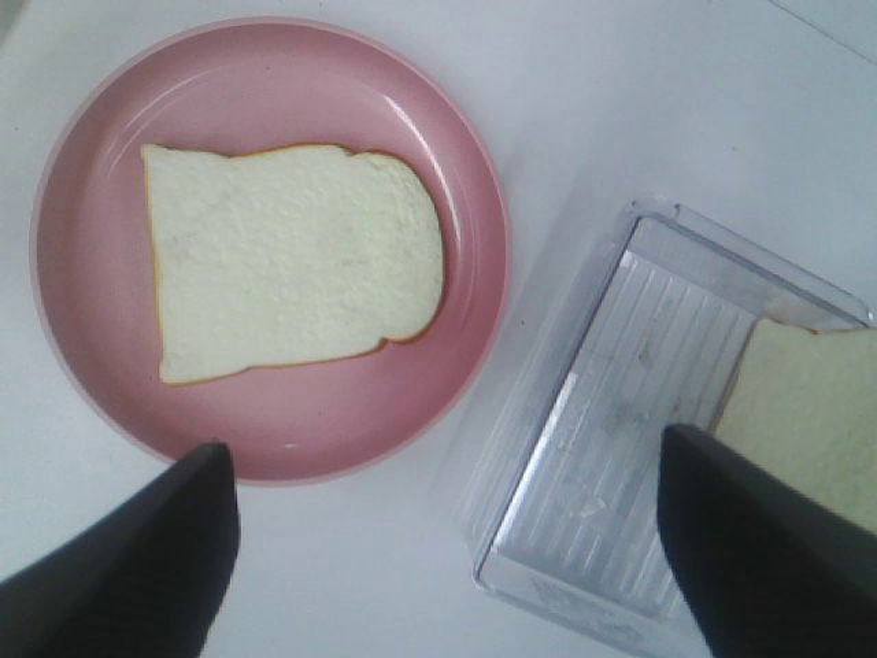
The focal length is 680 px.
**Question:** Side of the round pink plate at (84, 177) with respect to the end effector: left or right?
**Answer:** To bring the tool in line with the round pink plate at (84, 177), nudge it left.

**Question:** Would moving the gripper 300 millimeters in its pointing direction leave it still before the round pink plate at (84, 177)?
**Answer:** No.

